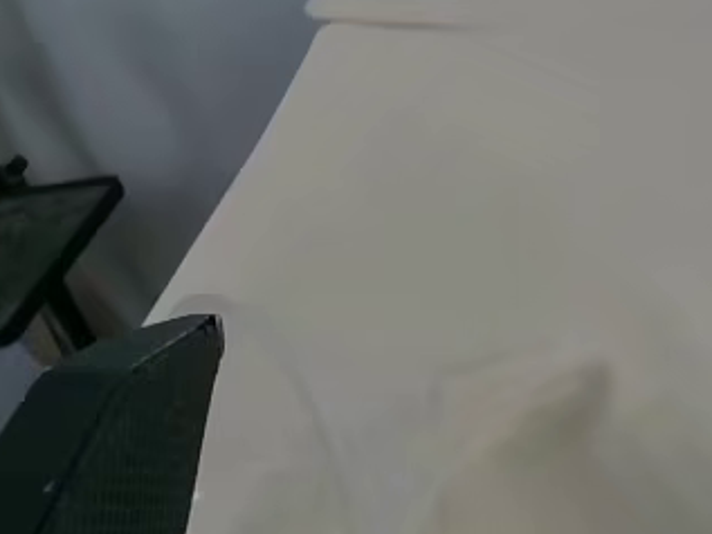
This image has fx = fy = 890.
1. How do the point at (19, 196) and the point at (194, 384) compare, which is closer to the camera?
point at (194, 384)
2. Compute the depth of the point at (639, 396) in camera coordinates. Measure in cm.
19.2
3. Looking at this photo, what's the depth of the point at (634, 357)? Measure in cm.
20.2
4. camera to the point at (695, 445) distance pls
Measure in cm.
17.7
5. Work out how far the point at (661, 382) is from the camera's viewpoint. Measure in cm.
19.3
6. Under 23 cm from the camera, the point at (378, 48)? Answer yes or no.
No
